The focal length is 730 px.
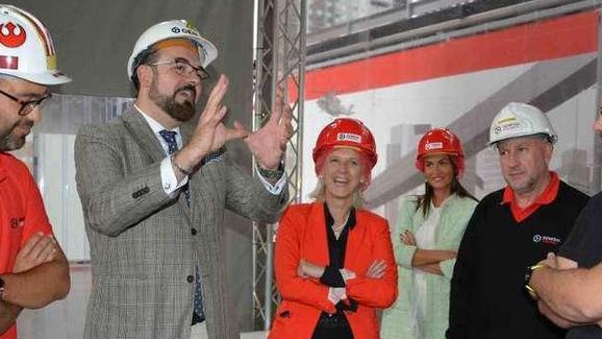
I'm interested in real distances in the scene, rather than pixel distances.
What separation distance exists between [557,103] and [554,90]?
0.10 m

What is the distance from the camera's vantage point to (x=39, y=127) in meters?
6.39

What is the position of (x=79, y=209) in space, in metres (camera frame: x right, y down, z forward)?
(-2.01, 0.36, 6.59)

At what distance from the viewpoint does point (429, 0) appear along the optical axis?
583 cm

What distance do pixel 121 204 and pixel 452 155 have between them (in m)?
2.75

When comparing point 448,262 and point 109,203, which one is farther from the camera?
point 448,262

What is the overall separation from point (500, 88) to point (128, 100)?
3124 millimetres

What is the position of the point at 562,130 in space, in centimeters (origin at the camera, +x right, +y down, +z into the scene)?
(167, -25, 466)

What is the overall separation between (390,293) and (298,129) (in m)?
3.65

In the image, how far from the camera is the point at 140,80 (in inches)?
97.9

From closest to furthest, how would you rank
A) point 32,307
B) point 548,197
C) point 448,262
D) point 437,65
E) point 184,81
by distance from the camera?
point 32,307, point 184,81, point 548,197, point 448,262, point 437,65

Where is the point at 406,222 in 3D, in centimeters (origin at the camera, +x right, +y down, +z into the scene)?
(66, 33, 451)

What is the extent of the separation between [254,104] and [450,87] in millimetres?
1916

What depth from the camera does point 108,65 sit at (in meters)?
6.17

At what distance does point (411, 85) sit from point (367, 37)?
81 centimetres

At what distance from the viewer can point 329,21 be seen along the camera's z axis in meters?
6.95

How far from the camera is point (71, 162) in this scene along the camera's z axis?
6.55 meters

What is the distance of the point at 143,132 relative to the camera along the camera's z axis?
242 centimetres

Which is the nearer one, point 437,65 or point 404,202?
point 404,202

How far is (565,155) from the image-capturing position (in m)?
4.62

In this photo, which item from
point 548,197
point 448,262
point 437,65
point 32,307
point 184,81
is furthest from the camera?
point 437,65

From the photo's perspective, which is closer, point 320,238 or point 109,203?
point 109,203

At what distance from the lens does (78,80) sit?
6050 millimetres
